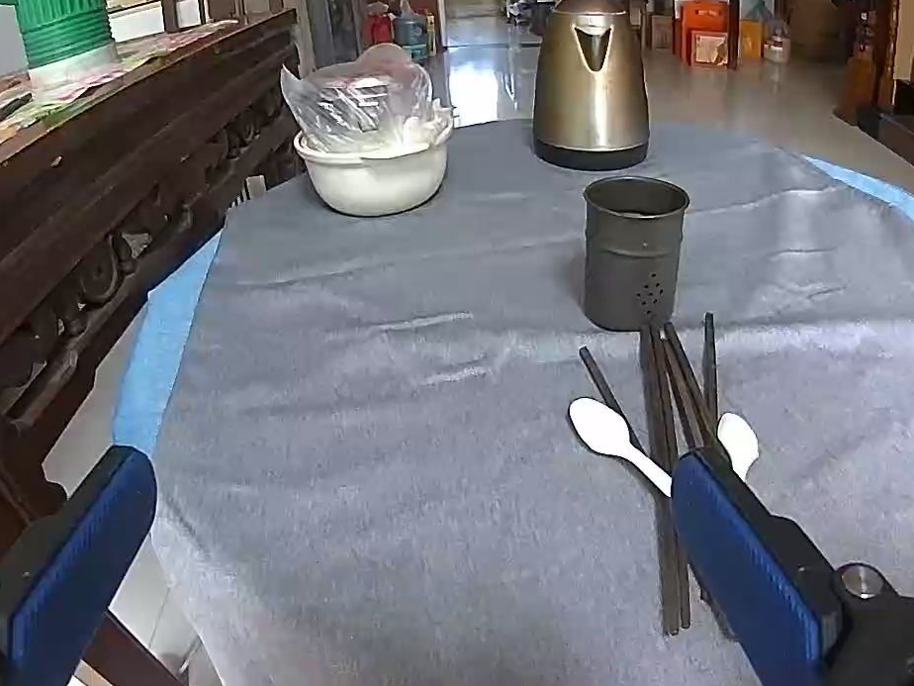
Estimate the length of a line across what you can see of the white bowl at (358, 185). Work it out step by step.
Physical size ≈ 15.3 cm
Opposite edges: (310, 177), (446, 165)
Size in pixels = √((446 − 310)² + (177 − 165)²) = 137 px
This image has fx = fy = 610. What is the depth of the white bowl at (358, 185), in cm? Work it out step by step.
Depth = focal length × physical size ÷ size in pixels = 610 × 15.3 ÷ 137 = 68.1 cm
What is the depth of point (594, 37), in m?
0.66
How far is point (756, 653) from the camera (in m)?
0.07
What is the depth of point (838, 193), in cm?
61.1
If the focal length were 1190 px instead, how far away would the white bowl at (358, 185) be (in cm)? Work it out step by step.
Depth = focal length × physical size ÷ size in pixels = 1190 × 15.3 ÷ 137 = 132.9 cm
